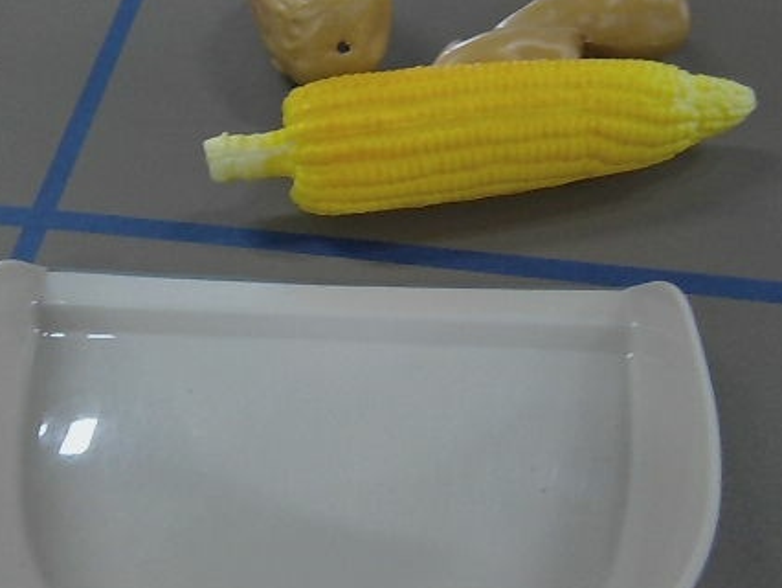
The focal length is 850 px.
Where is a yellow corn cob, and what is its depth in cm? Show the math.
Location: (459, 133)
Endpoints: (207, 160), (753, 98)
Apparent span = sqrt((753 - 207)^2 + (160 - 98)^2) = 550 px
Physical span: about 20.9 cm
Distance from the camera = focal length * physical span / apparent span = 850 * 20.9 / 550 = 32.3 cm
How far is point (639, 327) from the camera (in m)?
0.290
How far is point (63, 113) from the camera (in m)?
0.380
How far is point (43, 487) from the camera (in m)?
0.277
